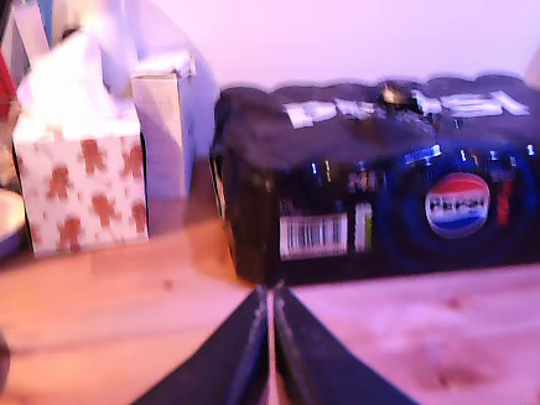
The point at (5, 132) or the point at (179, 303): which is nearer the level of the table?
The point at (179, 303) is lower.
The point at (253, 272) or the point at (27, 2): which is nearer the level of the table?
It's the point at (253, 272).
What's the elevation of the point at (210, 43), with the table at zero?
It's 15.9 cm up.
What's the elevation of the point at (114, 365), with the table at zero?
It's 0.0 cm up.
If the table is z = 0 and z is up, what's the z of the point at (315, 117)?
It's 11.9 cm up.
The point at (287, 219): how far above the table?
Its height is 7.3 cm.
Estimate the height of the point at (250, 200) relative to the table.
It's 8.5 cm up.
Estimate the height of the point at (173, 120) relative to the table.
Its height is 9.9 cm.
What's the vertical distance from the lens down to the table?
The camera is at 31.4 cm.
